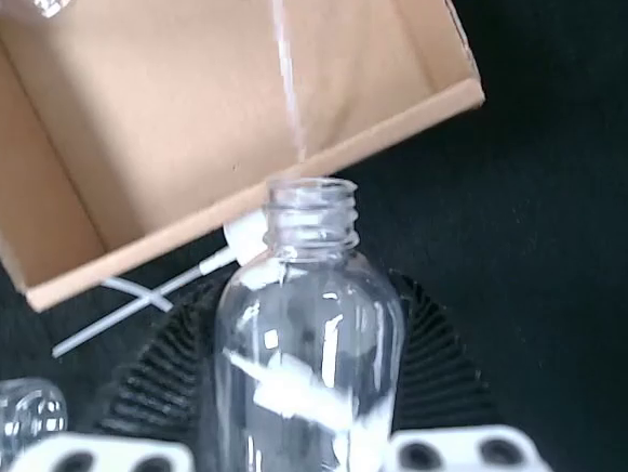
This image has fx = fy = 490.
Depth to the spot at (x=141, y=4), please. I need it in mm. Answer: 190
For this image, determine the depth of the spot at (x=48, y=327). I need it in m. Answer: 0.219
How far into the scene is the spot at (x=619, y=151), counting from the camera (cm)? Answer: 18.5
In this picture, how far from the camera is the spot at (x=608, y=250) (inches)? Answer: 7.5
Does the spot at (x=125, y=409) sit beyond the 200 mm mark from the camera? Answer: No
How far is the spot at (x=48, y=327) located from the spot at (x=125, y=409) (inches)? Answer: 6.2
